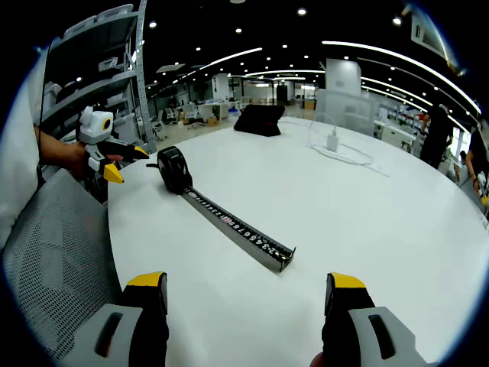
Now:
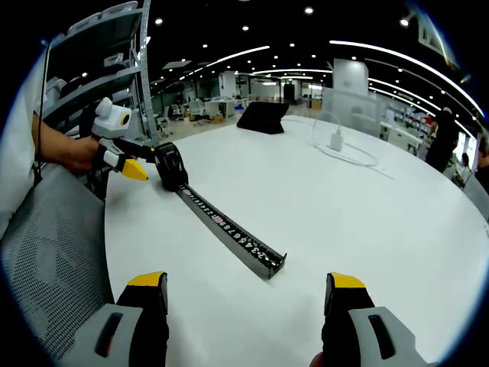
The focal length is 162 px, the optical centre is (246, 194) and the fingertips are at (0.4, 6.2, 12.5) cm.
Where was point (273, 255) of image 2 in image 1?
[283, 250]
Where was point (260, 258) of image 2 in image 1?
[271, 253]
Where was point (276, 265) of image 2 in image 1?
[286, 259]
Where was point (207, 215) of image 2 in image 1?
[216, 216]
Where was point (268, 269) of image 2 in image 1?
[280, 262]
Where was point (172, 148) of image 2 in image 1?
[176, 152]
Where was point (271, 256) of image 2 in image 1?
[281, 251]
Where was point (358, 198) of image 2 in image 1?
[356, 196]
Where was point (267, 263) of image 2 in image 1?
[278, 257]
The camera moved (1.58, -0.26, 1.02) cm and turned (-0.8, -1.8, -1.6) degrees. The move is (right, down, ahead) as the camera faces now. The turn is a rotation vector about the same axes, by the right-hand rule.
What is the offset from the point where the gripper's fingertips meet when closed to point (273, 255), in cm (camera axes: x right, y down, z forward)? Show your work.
In image 1: (283, 250)
Lens distortion: small
With the camera's turn undone = (283, 250) rotated by (0.8, 1.8, 1.6) degrees = (287, 249)
Parallax in x = 287 - 273 = 14 px
Pixels from centre = 287 - 246 = 41 px
Depth = (focal length * move right - pixels from centre * move ahead) / parallax = (162 * 1.58 - 41 * 1.02) / 14 = (255.96 - 41.82) / 14 = 214.14 / 14 = 15.3 cm
Right of the camera: about 2.7 cm
Down from the camera: about 6.2 cm
From the fingertips = (right, down, depth) - fingertips = (2.7, 6.2, 15.3) - (0.4, 6.2, 12.5) = (2.3, 0.0, 2.8) cm
Would the fingertips close on that exact spot? no
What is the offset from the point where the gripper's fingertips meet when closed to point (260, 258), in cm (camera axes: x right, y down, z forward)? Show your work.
In image 1: (271, 253)
Lens distortion: too large to triangulate
Depth by eye: about 15.9 cm
Right of the camera: about 1.4 cm
Down from the camera: about 6.7 cm
From the fingertips = (right, down, depth) - fingertips = (1.4, 6.7, 15.9) - (0.4, 6.2, 12.5) = (1.0, 0.5, 3.4) cm
Would the fingertips close on that exact spot? no
